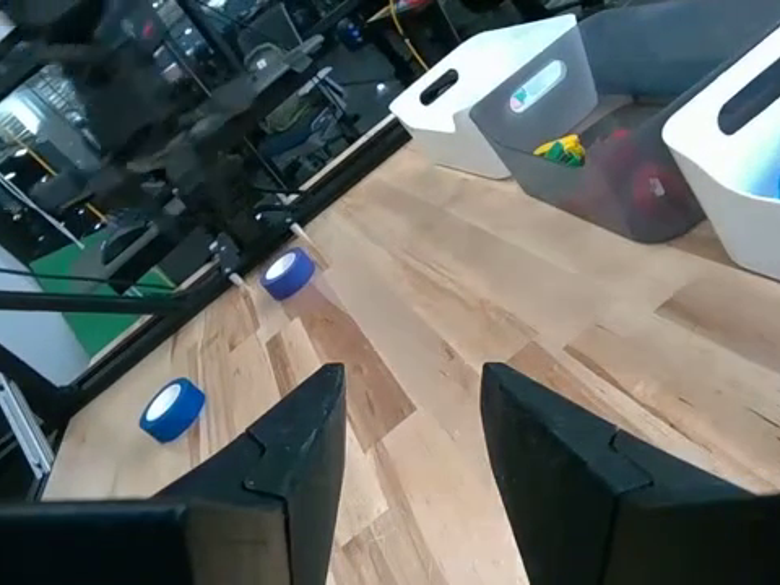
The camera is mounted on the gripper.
Q: Side of the grey bin at 662,46 with respect to the end effector: left or right?
A: Right
Q: how far is the blue tape roll at 174,407 away from the gripper tips
A: About 44.4 cm
Q: Along the approach direction, how far must the gripper still advance to reach the grey bin at 662,46?
A: About 32.6 cm
